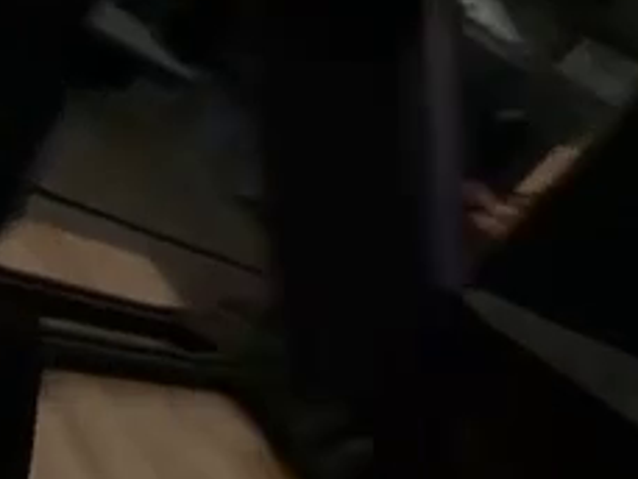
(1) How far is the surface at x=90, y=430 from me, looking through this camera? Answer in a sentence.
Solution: That's 550 mm.
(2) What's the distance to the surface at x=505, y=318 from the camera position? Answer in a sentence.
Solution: The surface at x=505, y=318 sits about 99 mm away.
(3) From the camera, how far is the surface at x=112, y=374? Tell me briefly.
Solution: 630 mm.
